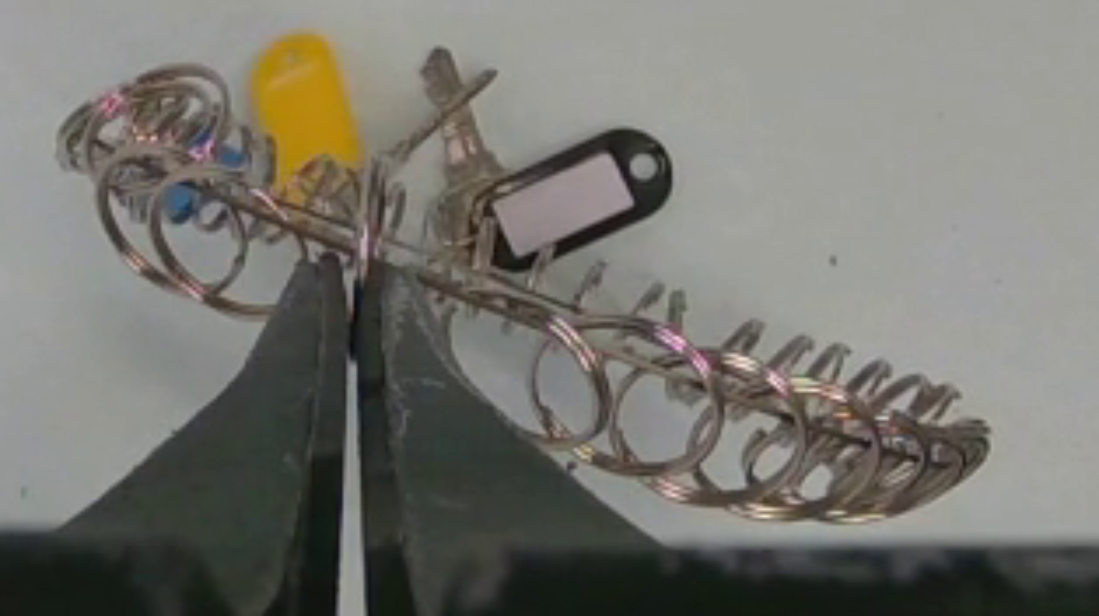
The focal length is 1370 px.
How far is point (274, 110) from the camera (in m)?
0.318
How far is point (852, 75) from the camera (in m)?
0.306
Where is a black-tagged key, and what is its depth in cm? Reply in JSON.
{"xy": [579, 197], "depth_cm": 31.2}
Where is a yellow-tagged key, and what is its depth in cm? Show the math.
Pixel: (306, 106)
Edge pixels: (259, 121), (346, 96)
Apparent span = sqrt((346 - 259)**2 + (121 - 96)**2) = 91 px
True span ~ 2.1 cm
Depth = focal length * true span / apparent span = 1370 * 2.1 / 91 = 31.6 cm
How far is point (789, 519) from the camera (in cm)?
28.9
